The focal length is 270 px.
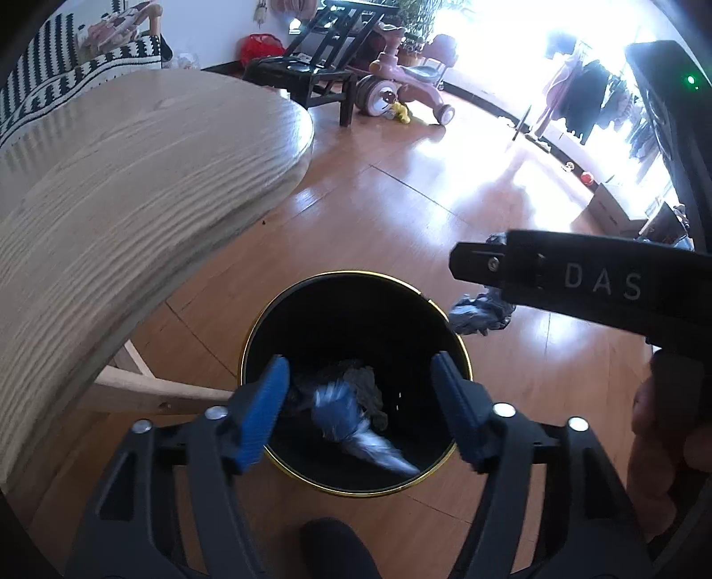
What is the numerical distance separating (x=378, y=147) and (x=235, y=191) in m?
1.131

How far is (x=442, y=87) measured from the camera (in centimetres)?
234.0

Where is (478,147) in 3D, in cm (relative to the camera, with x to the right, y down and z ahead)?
(75.5, -88.0, 142.6)

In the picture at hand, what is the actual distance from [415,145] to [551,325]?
38.66 inches

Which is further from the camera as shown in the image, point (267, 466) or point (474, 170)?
point (474, 170)

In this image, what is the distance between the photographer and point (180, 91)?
15.5cm

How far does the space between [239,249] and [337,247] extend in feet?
0.820

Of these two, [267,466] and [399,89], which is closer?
[267,466]

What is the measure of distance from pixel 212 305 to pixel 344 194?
517 millimetres

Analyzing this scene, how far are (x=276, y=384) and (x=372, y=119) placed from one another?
4.878ft

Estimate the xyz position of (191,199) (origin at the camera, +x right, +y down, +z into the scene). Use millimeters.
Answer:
(-65, -35, 89)

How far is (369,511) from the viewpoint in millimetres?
377

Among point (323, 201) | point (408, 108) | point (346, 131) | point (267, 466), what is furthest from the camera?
point (408, 108)

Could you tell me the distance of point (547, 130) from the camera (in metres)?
2.002

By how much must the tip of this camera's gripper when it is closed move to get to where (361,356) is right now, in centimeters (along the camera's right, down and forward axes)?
(0.6, 8.3, 33.7)

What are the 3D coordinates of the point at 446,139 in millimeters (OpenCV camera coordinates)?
(510, -854, 1345)

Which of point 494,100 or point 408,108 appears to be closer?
point 408,108

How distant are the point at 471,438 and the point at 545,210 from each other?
5.254 feet

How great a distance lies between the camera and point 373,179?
2.960 ft

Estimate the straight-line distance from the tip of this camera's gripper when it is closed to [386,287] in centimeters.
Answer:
21.1

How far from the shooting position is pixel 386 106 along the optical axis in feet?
4.039

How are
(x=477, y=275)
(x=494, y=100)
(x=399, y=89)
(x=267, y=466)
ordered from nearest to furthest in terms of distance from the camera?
(x=477, y=275)
(x=267, y=466)
(x=399, y=89)
(x=494, y=100)

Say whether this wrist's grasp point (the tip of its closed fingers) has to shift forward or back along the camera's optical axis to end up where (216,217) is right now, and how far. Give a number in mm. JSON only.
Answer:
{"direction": "back", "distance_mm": 42}

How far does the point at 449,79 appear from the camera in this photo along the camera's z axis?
2.291 metres

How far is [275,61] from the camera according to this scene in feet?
2.814

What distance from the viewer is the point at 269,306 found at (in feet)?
0.913

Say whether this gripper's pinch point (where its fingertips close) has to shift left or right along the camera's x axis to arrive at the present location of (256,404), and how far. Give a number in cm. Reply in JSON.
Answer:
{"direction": "left", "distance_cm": 3.3}
